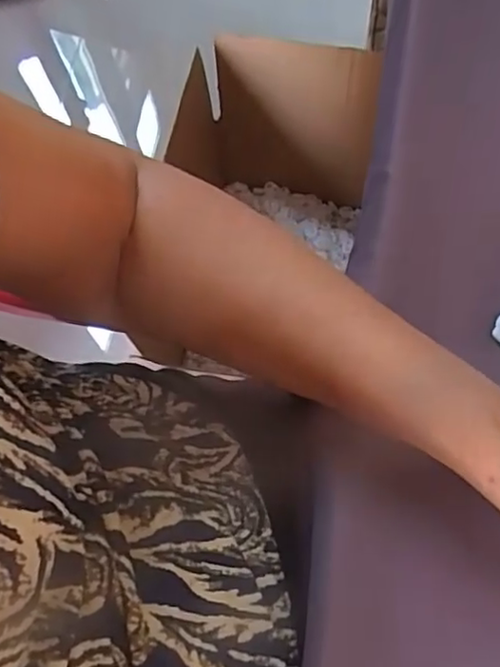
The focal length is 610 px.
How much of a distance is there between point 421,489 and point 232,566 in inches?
3.72

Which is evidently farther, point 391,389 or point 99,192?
point 99,192

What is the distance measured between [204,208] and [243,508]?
15.0 centimetres

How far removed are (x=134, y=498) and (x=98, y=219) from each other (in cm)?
12.2

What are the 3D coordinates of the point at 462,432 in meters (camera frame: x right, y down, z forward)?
(0.079, 0.037, 0.215)

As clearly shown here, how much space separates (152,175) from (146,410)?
0.119 metres

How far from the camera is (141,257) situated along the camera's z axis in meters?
0.278

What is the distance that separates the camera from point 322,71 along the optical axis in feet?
2.283

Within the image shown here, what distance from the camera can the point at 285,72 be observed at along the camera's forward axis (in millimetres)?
711

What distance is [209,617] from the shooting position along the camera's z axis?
259mm

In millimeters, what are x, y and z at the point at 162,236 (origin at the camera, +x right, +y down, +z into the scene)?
(-37, -42, 277)

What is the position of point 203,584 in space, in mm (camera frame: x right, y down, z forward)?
(-19, 112, 266)

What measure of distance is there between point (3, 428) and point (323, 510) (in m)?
0.149

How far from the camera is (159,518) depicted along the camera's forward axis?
27.0 cm

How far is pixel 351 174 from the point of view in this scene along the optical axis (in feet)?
2.662

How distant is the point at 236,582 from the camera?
27.6 cm

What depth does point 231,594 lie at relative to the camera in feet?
0.891

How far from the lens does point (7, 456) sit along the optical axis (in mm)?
194

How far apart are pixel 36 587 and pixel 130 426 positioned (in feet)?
0.396
